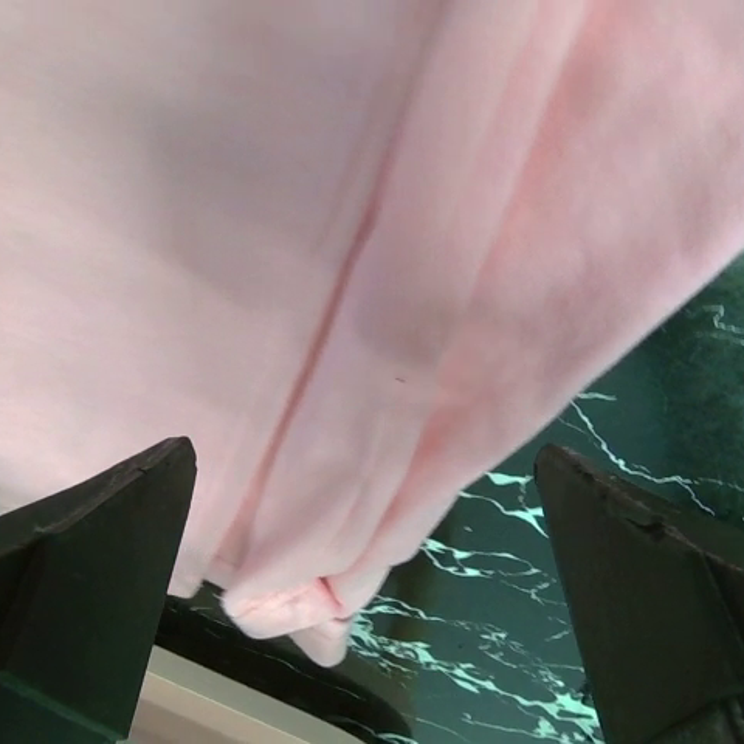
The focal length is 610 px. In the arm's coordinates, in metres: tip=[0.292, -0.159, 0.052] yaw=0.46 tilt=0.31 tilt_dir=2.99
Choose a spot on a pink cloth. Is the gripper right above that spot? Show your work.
Pink cloth: pixel (334, 241)
Spot straight below the gripper: (394, 376)
Error right in the image ~ -0.020 m
Error up in the image ~ 0.034 m
Image right, in the arm's axes = (cos(yaw), sin(yaw)) = (cos(0.46), sin(0.46)) = (0.896, 0.444)
Image up, in the arm's axes = (-sin(yaw), cos(yaw)) = (-0.444, 0.896)
Move = error right * image right + error up * image up = -0.020 * (0.896, 0.444) + 0.034 * (-0.444, 0.896) = (-0.033, 0.022) m
New position = tip + move = (0.292, -0.159) + (-0.033, 0.022) = (0.259, -0.137) m
Length of the move = sqrt((-0.033)**2 + 0.022**2) = 0.040 m
Lined up (within 0.02 m)? 0.040 >= 0.02, so no
